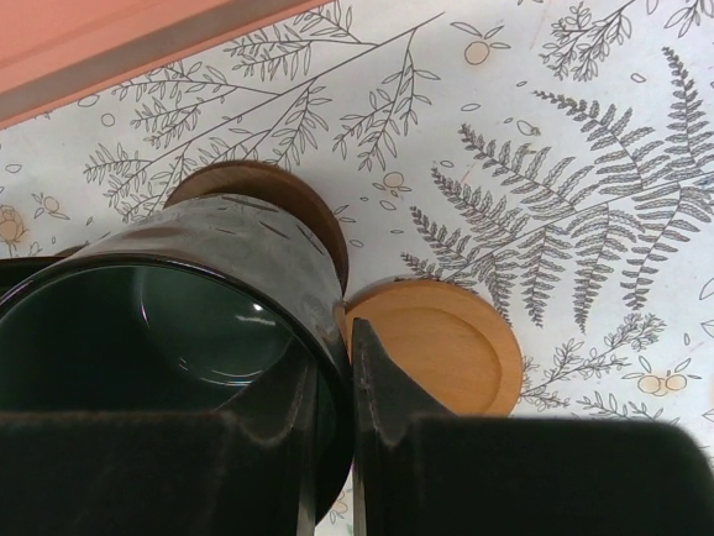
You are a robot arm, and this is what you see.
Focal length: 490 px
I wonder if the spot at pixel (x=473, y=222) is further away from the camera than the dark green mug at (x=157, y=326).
Yes
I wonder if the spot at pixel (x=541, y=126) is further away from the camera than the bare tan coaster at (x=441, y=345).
No
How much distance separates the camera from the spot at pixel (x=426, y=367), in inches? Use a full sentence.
The range from the camera to the spot at pixel (x=426, y=367) is 8.8 inches.
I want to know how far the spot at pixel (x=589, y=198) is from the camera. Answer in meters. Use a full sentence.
Looking through the camera, the spot at pixel (x=589, y=198) is about 0.191 meters away.
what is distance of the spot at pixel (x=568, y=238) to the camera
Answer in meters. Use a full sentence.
Measured from the camera, the spot at pixel (x=568, y=238) is 0.198 meters away.
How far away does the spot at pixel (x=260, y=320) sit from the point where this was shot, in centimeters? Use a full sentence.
Seen from the camera, the spot at pixel (x=260, y=320) lies at a depth of 17.3 centimeters.
